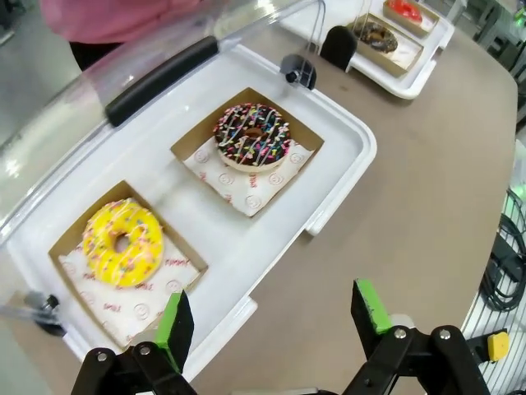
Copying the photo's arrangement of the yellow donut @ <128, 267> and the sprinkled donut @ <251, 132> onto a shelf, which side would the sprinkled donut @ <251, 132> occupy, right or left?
right
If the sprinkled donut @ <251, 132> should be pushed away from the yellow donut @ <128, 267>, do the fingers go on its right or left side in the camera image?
left
